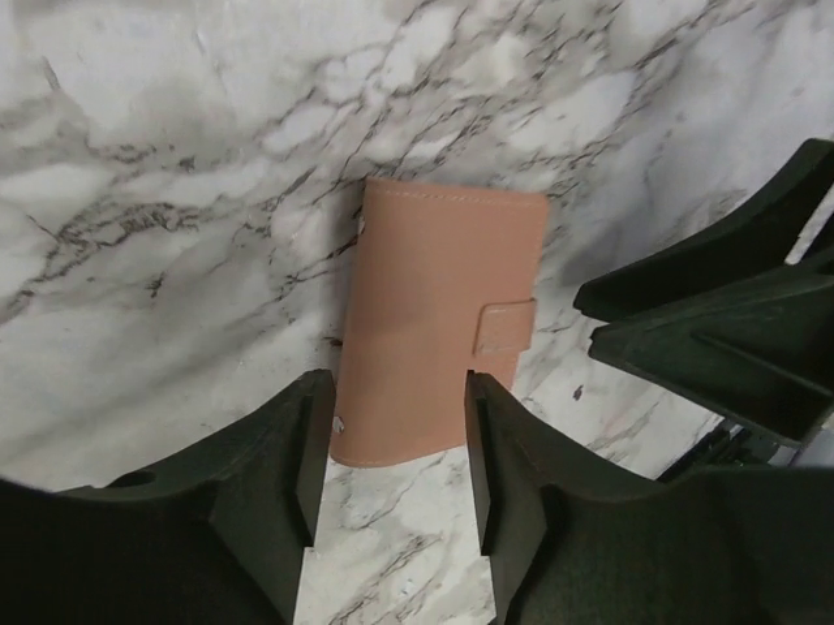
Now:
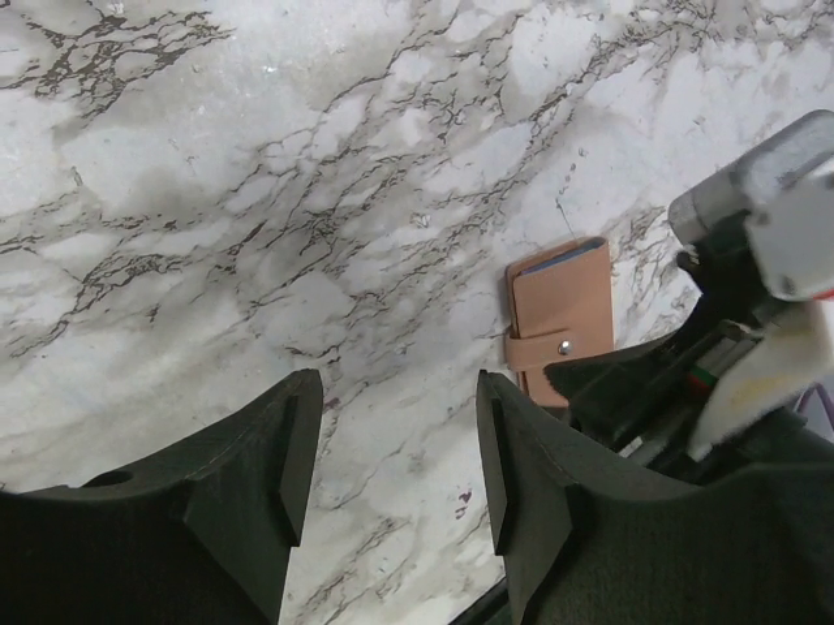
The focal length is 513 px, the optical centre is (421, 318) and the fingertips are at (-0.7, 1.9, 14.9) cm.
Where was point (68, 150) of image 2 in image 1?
[38, 31]
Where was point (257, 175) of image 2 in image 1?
[309, 102]
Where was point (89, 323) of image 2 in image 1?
[63, 296]
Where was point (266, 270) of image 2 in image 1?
[309, 234]
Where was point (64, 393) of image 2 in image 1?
[27, 392]
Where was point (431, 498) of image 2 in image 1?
[467, 511]
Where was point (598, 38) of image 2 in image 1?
out of view
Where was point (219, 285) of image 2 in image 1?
[247, 252]
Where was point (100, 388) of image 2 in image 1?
[79, 386]
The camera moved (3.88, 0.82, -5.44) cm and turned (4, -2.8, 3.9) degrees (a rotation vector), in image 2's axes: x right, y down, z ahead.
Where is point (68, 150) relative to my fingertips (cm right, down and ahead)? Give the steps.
In image 1: (38, 31)
Lens distortion: small
Corrected for the turn = (38, 31) rotated by (-4, 2.8, -3.9) degrees = (71, 109)
Disparity in y = 109 - 150 = -41 px
Pixels from centre = 109 - 318 = -209 px
Depth = (focal length * move down - pixels from centre * move ahead) / disparity = (513 * 0.82 - (-209) * (-5.44)) / (-41) = (420.66 - 1136.96) / (-41) = -716.3 / (-41) = 17.5 cm
Right of the camera ≈ -12.2 cm
Down from the camera ≈ -5.8 cm
From the fingertips = (right, down, depth) - fingertips = (-12.2, -5.8, 17.5) - (-0.7, 1.9, 14.9) = (-11.5, -7.7, 2.6) cm
Between the fingers? no
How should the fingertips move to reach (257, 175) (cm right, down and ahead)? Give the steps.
In image 1: (309, 102)
Lens distortion: small
Corrected for the turn = (309, 102) rotated by (-4, 2.8, -3.9) degrees = (325, 152)
Disparity in x = 325 - 257 = 68 px
Pixels from centre = 325 - 421 = -96 px
Depth = (focal length * move right - pixels from centre * move ahead) / disparity = (513 * 3.88 - (-96) * (-5.44)) / 68 = (1990.44 - 522.24) / 68 = 1468.2 / 68 = 21.6 cm
Right of the camera = (x - centre x) * depth / focal length = (257 - 421) * 21.6 / 513 = -6.9 cm
Down from the camera = (y - centre y) * depth / focal length = (175 - 318) * 21.6 / 513 = -6.0 cm
From the fingertips = (right, down, depth) - fingertips = (-6.9, -6.0, 21.6) - (-0.7, 1.9, 14.9) = (-6.2, -7.9, 6.7) cm
Between the fingers? no
